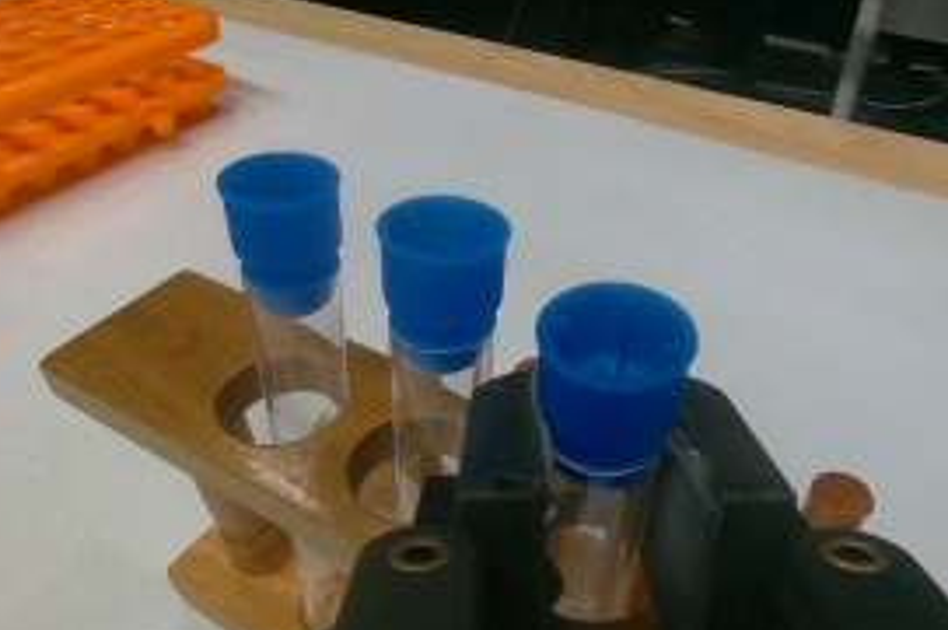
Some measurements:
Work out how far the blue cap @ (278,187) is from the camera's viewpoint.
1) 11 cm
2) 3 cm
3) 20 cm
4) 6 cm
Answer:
1
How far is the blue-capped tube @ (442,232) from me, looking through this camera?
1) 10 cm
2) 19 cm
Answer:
1
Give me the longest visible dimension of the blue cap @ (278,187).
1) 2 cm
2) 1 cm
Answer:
1
